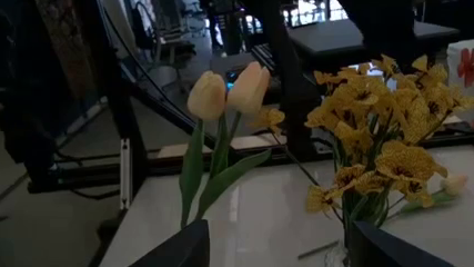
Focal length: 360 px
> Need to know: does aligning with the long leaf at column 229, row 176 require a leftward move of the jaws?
yep
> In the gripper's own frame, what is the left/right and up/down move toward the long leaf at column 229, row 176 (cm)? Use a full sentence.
It's 2.8 centimeters left and 6.1 centimeters down in the gripper's frame.
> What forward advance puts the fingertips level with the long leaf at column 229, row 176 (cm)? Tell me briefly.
20.3 centimeters forward.
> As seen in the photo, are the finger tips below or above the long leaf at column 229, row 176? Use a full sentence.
The finger tips appear below the long leaf at column 229, row 176 in the photo.
